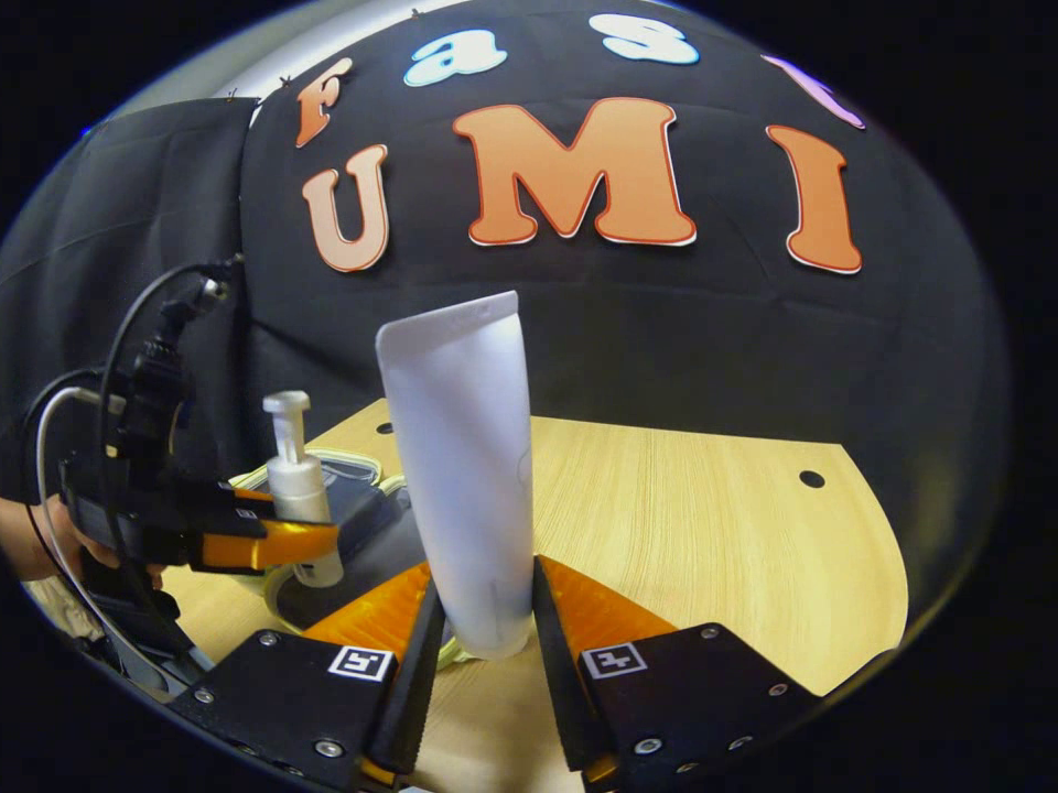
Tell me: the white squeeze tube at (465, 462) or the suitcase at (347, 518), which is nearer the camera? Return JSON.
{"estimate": "white squeeze tube"}
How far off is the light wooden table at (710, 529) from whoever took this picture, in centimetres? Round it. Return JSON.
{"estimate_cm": 37}
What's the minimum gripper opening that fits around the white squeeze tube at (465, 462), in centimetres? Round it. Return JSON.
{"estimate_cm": 3}
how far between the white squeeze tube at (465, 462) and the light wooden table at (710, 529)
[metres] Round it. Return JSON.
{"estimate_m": 0.45}
